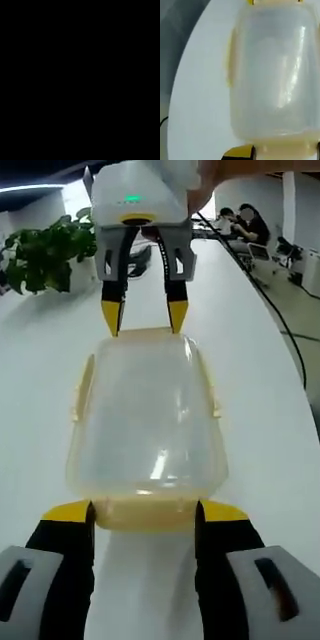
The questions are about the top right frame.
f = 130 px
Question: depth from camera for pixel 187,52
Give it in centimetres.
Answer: 27.5cm.

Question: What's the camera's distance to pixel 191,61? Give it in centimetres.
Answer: 26.4cm.

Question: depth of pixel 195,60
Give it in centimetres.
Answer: 26.1cm.

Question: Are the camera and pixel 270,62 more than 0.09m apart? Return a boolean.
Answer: True

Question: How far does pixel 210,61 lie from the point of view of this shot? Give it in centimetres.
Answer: 25.0cm.

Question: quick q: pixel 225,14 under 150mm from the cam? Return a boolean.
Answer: False

